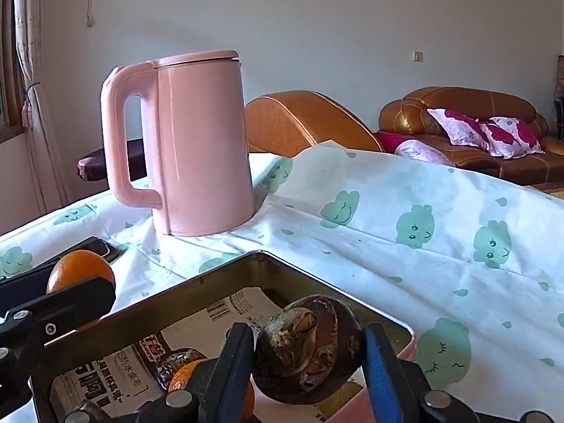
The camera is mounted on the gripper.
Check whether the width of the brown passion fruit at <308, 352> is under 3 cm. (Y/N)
N
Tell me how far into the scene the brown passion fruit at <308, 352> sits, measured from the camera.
From the lens, the brown passion fruit at <308, 352> is about 10.5 cm away.
